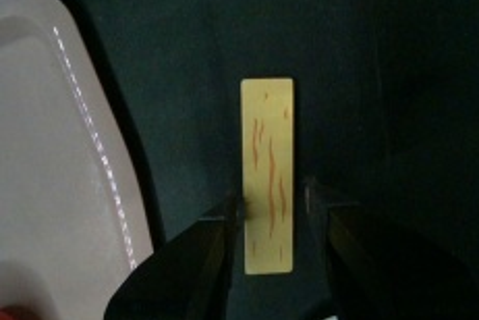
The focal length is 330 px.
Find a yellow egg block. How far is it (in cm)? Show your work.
Location: (270, 177)
Opposite edges: (243, 176), (293, 176)
Size in the image = 293 − 243 = 50 px
Real size ≈ 2.6 cm
Distance = focal length × real size / size in the image = 330 × 2.6 / 50 = 17.2 cm
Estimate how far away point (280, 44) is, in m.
0.174
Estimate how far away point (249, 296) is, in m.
0.193
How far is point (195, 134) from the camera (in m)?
0.177
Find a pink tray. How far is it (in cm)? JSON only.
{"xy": [73, 156], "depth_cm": 17.3}
